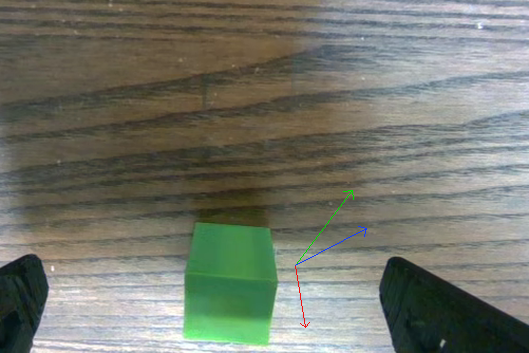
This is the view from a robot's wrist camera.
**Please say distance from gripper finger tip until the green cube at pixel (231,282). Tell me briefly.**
approx 0.007 meters

